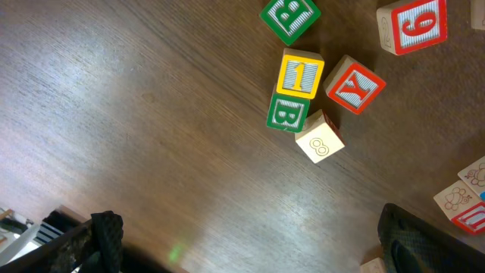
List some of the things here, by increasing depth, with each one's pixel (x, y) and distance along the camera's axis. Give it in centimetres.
1. wooden number block: [405, 26], 15.7 cm
2. wooden number block: [288, 19], 16.7 cm
3. wooden number block: [350, 84], 17.9 cm
4. wooden number block: [300, 71], 18.2 cm
5. green letter block: [286, 113], 20.0 cm
6. wooden number block: [319, 139], 20.6 cm
7. wooden number block: [461, 205], 21.6 cm

